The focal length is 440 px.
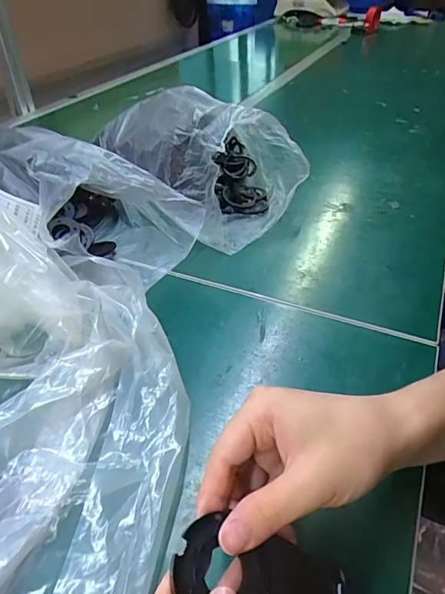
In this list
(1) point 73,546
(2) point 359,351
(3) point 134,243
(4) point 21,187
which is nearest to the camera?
(1) point 73,546

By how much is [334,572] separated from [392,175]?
1.987ft

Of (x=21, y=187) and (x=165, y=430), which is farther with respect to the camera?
(x=21, y=187)

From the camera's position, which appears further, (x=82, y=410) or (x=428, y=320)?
(x=428, y=320)

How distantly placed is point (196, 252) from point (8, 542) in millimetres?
358

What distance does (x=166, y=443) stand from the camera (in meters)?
0.317

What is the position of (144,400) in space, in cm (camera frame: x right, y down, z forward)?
(-6.0, 8.0, 33.6)

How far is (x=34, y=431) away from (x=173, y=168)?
34.4 centimetres

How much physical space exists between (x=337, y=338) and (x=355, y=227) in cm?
21.6

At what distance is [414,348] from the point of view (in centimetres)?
41.6

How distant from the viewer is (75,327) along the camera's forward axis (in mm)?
379

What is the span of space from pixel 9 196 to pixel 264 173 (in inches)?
14.14

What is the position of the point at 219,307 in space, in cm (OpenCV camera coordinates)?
(-0.4, 1.1, 47.2)

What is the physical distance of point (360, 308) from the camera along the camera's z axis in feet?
1.511

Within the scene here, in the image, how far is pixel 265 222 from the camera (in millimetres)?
592

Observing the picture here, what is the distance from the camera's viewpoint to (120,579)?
0.258 meters

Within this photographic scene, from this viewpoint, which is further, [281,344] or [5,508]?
[281,344]

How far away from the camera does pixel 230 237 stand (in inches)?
22.11

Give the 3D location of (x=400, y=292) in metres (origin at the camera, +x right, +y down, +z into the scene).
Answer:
(0.196, -0.006, 0.481)

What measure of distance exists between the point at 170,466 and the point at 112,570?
0.070 metres

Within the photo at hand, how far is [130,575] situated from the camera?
260 millimetres

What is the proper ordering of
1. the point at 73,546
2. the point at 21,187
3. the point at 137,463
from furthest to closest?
the point at 21,187 → the point at 137,463 → the point at 73,546

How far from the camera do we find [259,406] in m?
0.244
